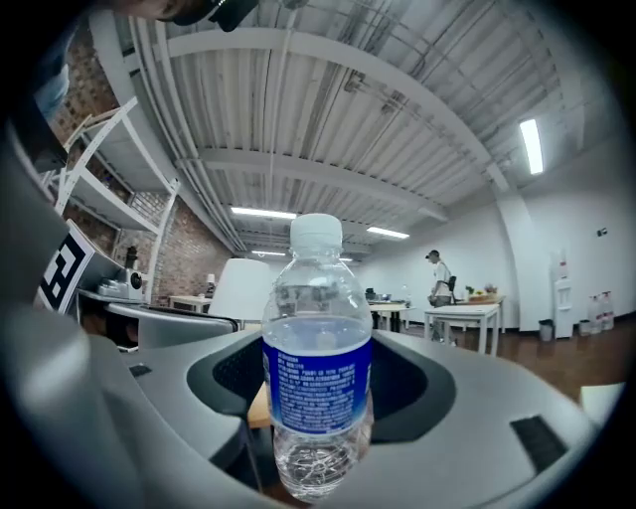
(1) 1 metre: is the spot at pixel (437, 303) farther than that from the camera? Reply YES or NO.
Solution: YES
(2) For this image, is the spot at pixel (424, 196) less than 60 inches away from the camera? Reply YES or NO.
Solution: NO
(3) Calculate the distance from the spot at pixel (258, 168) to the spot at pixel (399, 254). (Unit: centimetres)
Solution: Around 421.1 centimetres.
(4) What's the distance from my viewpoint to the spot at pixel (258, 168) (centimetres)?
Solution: I'd say 179.4 centimetres.
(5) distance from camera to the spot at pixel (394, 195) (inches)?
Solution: Roughly 91.6 inches.
